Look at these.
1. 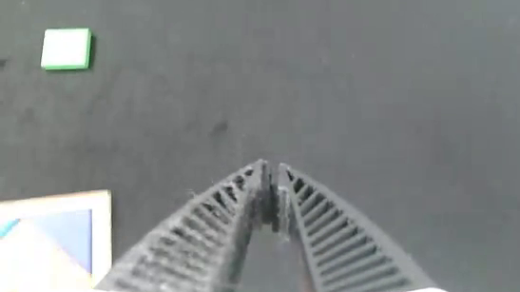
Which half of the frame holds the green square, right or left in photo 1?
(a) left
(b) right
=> a
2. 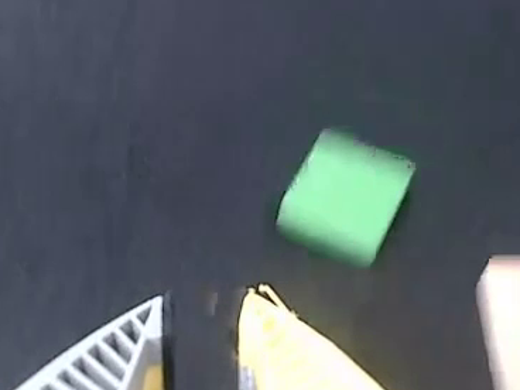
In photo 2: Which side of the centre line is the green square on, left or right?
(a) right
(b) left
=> a
